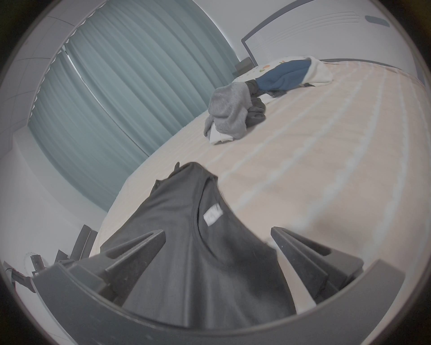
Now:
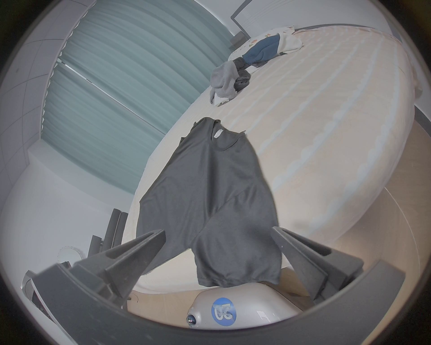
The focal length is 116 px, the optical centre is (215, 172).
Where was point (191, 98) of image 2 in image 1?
[184, 121]
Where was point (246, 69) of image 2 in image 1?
[260, 97]
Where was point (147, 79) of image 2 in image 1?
[140, 91]
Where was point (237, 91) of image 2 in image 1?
[247, 127]
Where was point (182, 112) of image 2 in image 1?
[172, 134]
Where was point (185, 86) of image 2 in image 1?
[180, 106]
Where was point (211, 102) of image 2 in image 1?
[205, 135]
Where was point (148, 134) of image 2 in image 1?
[131, 152]
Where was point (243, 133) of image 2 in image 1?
[273, 251]
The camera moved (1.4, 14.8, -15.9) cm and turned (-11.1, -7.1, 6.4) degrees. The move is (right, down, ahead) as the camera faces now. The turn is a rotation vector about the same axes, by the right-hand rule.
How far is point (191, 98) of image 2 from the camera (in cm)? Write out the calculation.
Same point in image 1: (184, 121)
Lens distortion: too large to triangulate
Depth ≈ 140.4 cm
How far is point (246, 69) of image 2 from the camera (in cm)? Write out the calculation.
Same point in image 1: (260, 97)
Lens distortion: too large to triangulate
Depth ≈ 44.6 cm
